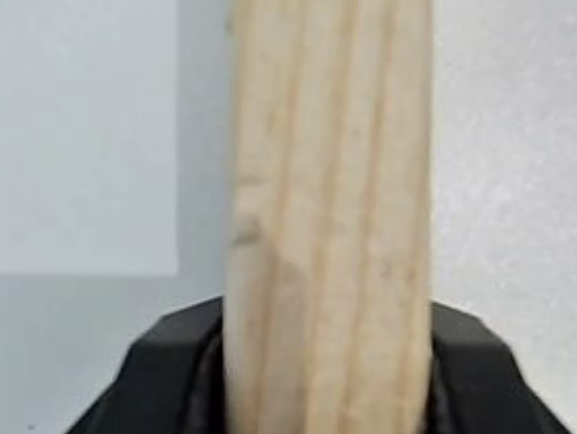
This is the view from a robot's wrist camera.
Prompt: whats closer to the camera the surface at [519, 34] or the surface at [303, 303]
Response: surface at [303, 303]

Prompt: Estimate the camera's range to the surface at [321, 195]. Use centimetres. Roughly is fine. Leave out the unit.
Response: 7

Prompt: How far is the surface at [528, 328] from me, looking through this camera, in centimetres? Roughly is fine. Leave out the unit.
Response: 11

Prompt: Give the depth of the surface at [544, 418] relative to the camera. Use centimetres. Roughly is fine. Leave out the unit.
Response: 6

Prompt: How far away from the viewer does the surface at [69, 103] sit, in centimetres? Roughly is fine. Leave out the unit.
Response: 12

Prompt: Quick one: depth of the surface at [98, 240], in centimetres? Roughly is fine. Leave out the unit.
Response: 12

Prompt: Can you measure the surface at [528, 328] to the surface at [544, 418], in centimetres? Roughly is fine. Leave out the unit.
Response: 5

